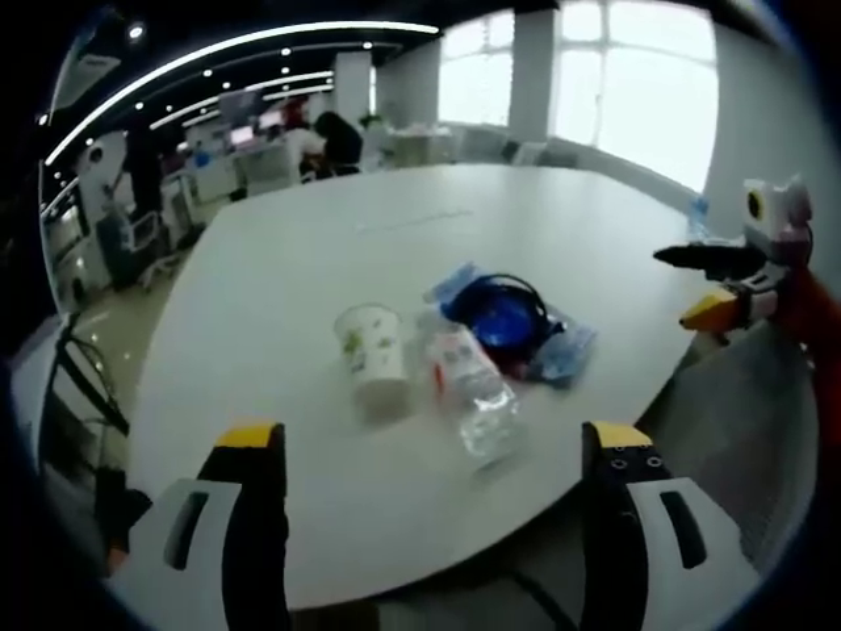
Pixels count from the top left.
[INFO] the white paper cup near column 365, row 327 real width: 5.0 cm
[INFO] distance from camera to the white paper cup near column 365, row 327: 25.0 cm
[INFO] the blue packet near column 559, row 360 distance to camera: 28.5 cm
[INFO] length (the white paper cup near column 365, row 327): 10.8 cm
